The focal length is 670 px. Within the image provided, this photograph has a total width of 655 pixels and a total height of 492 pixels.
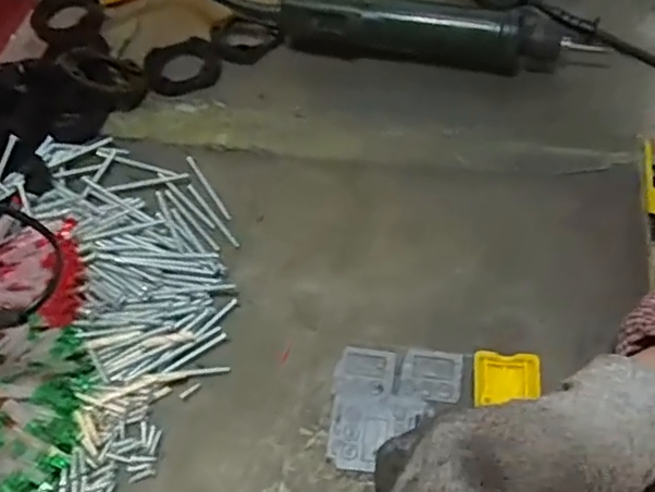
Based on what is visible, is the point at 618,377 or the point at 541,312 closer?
the point at 618,377

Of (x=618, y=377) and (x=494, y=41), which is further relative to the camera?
(x=494, y=41)

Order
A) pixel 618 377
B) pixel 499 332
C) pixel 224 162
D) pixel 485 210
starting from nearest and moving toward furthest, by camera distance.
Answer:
1. pixel 618 377
2. pixel 499 332
3. pixel 485 210
4. pixel 224 162

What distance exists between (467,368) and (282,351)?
0.355 feet

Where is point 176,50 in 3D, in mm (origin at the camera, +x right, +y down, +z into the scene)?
(-121, -157, 539)

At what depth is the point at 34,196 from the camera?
44.0 cm

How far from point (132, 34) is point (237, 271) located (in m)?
0.25

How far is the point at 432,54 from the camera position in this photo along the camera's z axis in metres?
0.50

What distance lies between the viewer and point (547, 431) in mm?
278

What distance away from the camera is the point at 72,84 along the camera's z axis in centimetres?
49.0

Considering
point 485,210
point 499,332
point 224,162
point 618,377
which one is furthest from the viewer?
point 224,162

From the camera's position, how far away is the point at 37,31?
565mm

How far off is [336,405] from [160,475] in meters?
0.10

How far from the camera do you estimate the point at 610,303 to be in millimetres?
391

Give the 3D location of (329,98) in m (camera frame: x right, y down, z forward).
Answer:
(0.001, -0.110, 0.495)

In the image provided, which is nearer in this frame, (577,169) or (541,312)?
(541,312)

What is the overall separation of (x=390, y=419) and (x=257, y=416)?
0.244 feet

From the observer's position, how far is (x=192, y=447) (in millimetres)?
371

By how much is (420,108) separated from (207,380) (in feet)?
0.81

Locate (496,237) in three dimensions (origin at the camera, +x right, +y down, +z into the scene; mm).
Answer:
(106, -5, 416)

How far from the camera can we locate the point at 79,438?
37.0 centimetres

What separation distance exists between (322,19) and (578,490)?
37.2 cm

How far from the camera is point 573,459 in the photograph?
0.880 feet
